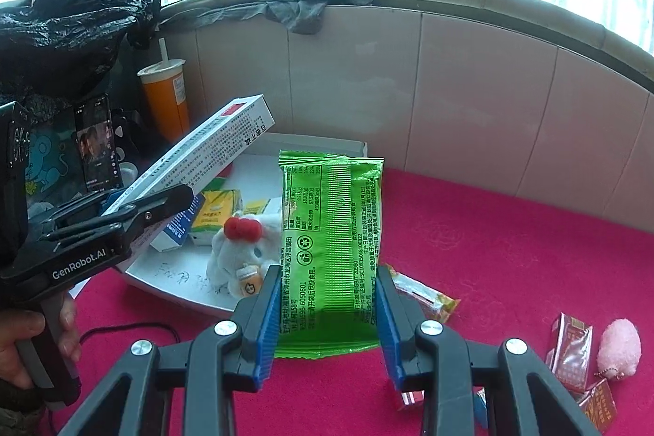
With the gripper opened to 10 cm, will the green snack packet fit between the fingers? (yes/no)
=> Yes
distance from the white plush seen at [242, 250] to the green snack packet seen at [331, 236]? A rough figure will do.
=> 15 cm
Estimate how far from the lens the green snack packet is. A rough figure will do.
=> 12 cm
Give me the depth of the white plush. A rough figure will do.
=> 24 cm
The red cloth is how far from the camera? A rough figure will do.
=> 31 cm
